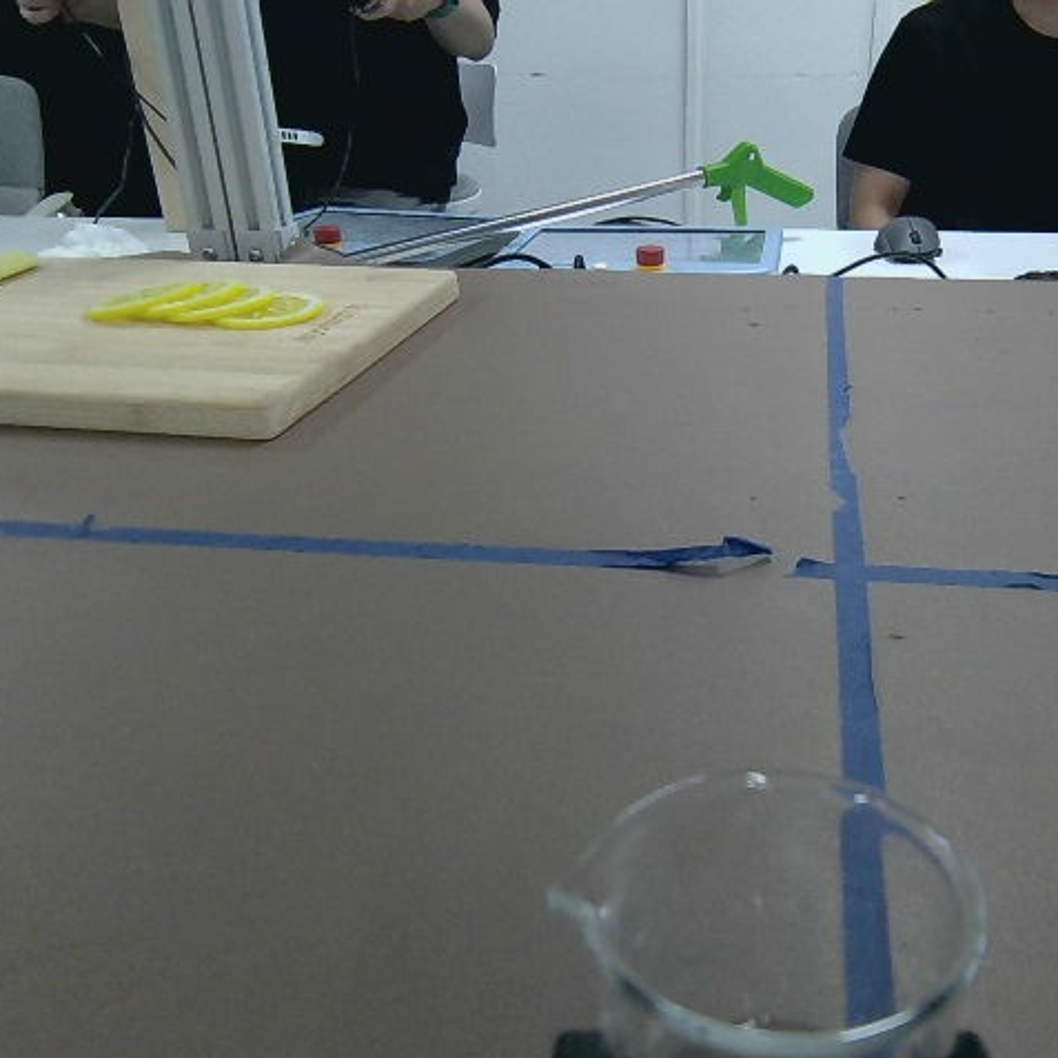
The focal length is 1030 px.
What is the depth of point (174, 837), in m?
0.228
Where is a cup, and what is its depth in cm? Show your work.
Location: (772, 919)
Endpoints: (573, 917), (983, 917)
Size in the image = 983 - 573 = 410 px
True size ~ 8.2 cm
Distance = focal length * true size / size in the image = 1030 * 8.2 / 410 = 20.6 cm
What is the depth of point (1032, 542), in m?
0.353
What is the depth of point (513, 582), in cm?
33.0
